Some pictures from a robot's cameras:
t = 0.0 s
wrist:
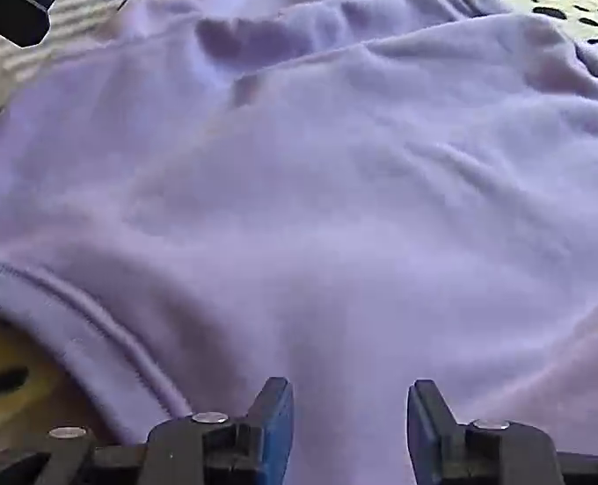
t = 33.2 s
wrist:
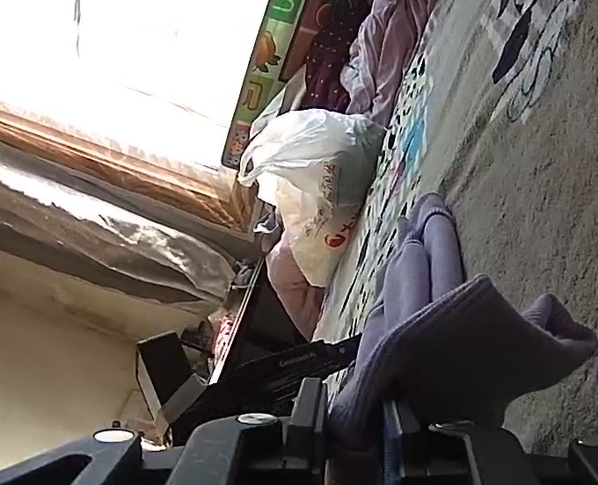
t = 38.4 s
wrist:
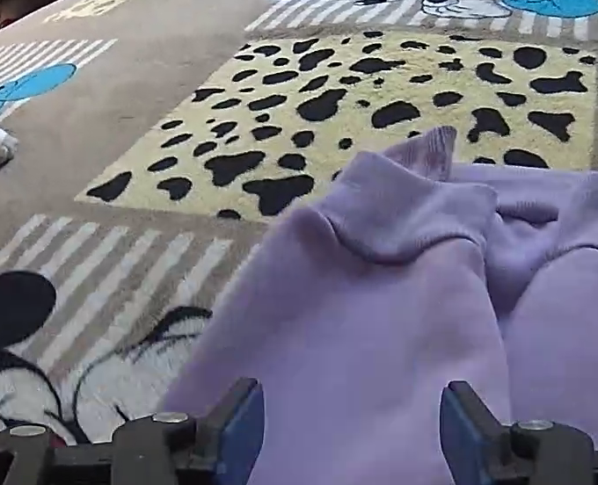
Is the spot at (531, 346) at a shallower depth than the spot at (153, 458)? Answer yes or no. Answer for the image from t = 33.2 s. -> No.
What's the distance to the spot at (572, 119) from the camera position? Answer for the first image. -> 0.361 metres.
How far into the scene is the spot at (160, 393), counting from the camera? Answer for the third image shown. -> 0.264 metres.
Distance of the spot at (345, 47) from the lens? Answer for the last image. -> 0.523 metres.
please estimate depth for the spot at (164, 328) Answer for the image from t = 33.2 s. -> 2.598 metres.
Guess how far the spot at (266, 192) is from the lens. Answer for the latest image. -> 0.363 metres.
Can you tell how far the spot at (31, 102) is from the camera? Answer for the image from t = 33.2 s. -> 2.275 metres.
